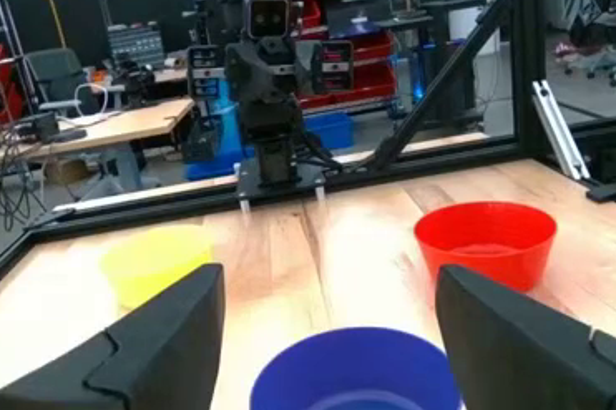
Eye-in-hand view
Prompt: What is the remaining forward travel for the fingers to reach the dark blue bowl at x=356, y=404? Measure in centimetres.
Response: 18.7 centimetres

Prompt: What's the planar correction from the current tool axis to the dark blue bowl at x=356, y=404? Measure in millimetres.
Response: 35 millimetres to the right, then 190 millimetres down

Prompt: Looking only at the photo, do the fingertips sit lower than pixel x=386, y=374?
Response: no

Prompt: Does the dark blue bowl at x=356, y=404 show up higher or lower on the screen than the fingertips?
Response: lower

